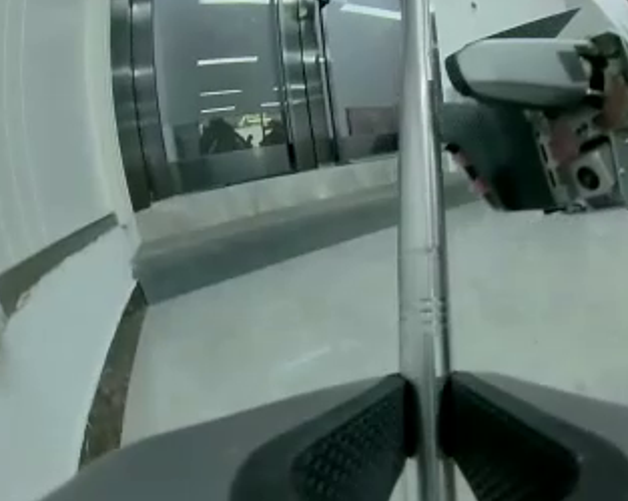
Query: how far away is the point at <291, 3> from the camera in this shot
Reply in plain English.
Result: In camera coordinates, the point at <291, 3> has a depth of 1.59 m.
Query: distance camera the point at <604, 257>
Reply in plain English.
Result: Relative to the camera, the point at <604, 257> sits at a depth of 0.70 m.
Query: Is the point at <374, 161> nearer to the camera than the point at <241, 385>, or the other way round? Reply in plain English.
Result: The nearer to the camera, of the point at <241, 385> and the point at <374, 161>, is the point at <241, 385>.
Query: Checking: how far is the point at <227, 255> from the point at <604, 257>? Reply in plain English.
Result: distance from the point at <227, 255> to the point at <604, 257> is roughly 1.45 m
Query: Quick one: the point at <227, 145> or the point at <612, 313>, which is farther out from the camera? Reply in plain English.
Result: For the point at <612, 313> versus the point at <227, 145>, the deeper object is the point at <227, 145>.
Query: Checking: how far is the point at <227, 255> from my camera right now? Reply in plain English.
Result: Looking through the camera, the point at <227, 255> is about 1.32 m away.
